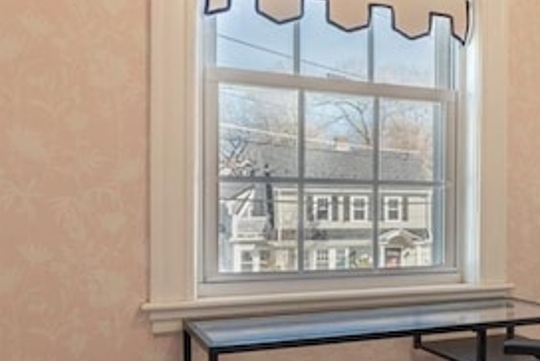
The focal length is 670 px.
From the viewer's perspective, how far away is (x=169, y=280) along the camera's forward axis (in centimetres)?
190

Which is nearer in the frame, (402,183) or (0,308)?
(0,308)

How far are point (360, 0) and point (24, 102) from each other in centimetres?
99

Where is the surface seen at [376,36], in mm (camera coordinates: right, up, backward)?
(355, 473, -2214)

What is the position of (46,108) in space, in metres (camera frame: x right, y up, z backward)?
(-0.55, 0.18, -1.84)

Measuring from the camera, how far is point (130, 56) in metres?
1.91

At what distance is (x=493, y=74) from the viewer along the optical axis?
2.21 metres

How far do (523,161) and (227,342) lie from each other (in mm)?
1277

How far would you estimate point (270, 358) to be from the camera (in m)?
2.00

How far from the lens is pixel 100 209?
6.13 feet

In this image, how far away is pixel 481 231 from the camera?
2.19 m

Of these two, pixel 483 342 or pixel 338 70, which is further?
pixel 338 70

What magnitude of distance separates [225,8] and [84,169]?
591mm

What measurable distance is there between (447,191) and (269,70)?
729 millimetres

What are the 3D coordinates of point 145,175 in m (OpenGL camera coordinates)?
(-0.32, 0.01, -1.90)

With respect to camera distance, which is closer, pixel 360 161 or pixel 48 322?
pixel 48 322

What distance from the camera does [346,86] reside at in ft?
7.13

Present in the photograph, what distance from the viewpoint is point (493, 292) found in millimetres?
2180

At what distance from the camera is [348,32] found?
2.16 meters

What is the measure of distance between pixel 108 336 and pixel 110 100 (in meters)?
0.62

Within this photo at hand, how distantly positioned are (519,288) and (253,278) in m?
0.94
